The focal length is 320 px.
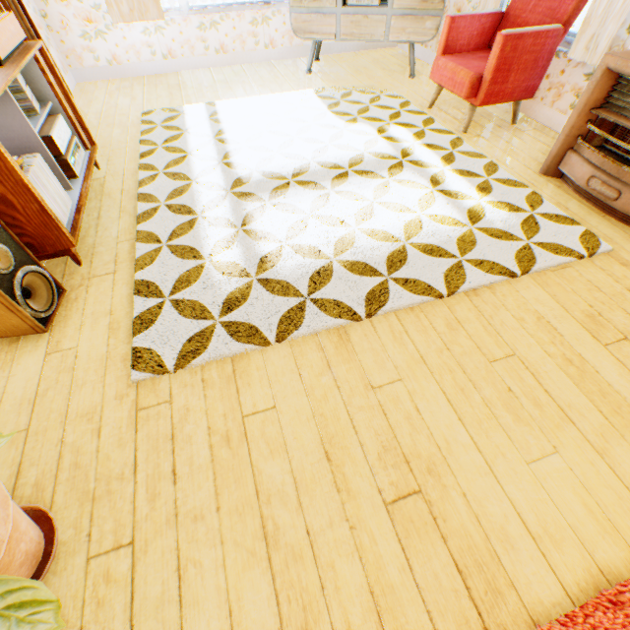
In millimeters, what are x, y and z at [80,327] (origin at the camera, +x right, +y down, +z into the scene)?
(-1459, 76, 1957)

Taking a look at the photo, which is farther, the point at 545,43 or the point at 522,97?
the point at 522,97

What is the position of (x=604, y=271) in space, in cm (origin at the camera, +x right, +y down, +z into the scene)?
(202, -30, 219)

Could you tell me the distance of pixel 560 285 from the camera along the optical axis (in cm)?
211

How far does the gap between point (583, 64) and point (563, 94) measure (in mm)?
276

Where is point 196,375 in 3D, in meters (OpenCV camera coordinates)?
(-0.66, 0.33, 1.74)

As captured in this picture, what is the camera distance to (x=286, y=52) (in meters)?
5.36

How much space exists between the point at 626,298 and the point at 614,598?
1.72 m

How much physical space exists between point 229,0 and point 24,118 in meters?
45.0

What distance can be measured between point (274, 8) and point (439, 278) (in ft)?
18.3

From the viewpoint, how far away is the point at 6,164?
168cm

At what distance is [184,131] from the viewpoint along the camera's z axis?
3.64 metres

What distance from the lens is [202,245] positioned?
7.81ft

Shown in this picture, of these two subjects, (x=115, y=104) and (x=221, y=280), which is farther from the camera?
(x=115, y=104)

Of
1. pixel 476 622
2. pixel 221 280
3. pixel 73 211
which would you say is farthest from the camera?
pixel 73 211

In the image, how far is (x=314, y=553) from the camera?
125 cm

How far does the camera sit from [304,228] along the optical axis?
2494mm

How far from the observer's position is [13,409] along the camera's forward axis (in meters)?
1.63

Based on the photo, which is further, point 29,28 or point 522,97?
point 29,28

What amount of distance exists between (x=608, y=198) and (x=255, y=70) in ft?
17.0

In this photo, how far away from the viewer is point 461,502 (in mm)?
1352

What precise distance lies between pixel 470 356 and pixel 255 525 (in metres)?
1.38

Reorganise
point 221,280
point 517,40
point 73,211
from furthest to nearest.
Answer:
1. point 517,40
2. point 73,211
3. point 221,280
